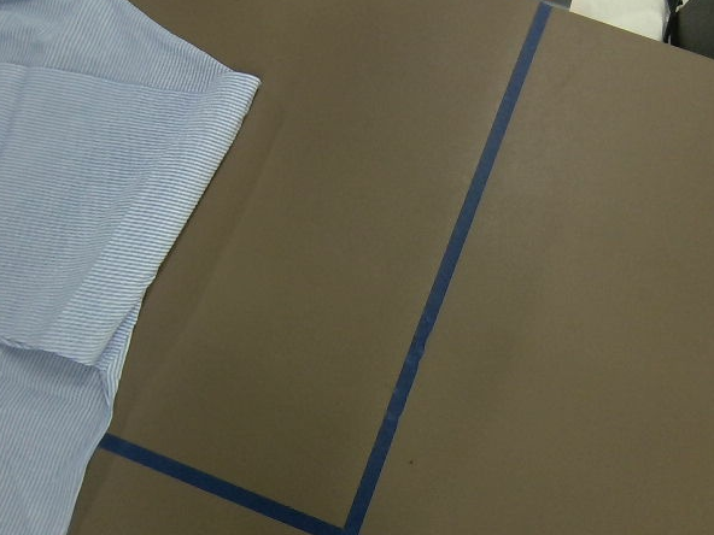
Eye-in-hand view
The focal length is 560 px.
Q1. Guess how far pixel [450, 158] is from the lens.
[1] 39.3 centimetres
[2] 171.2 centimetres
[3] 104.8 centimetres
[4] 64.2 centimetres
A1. [1] 39.3 centimetres

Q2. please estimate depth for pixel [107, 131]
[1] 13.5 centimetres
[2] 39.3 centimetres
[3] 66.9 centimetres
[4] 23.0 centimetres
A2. [2] 39.3 centimetres

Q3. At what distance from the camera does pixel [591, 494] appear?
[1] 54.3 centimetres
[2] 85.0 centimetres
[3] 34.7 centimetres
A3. [3] 34.7 centimetres

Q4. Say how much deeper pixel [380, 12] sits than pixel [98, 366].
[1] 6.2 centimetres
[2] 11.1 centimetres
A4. [1] 6.2 centimetres

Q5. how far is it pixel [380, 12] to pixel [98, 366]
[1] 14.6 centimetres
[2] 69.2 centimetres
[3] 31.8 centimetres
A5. [3] 31.8 centimetres

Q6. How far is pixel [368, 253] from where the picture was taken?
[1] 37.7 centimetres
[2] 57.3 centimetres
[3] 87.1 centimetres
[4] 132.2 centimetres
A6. [1] 37.7 centimetres

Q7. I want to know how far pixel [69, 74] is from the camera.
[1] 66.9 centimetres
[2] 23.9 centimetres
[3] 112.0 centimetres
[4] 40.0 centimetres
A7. [4] 40.0 centimetres

